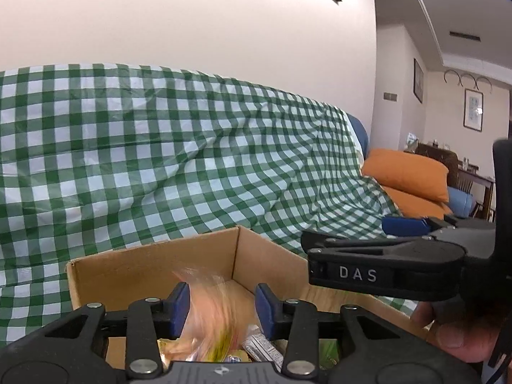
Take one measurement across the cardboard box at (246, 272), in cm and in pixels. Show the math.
Real size ≈ 12.7 cm
Opposite edges: (244, 310), (250, 231)
Size in the image = sqrt((250 - 244)^2 + (310 - 231)^2) = 79 px
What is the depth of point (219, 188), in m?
0.68
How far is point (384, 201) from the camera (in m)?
1.01
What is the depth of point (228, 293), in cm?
43.6
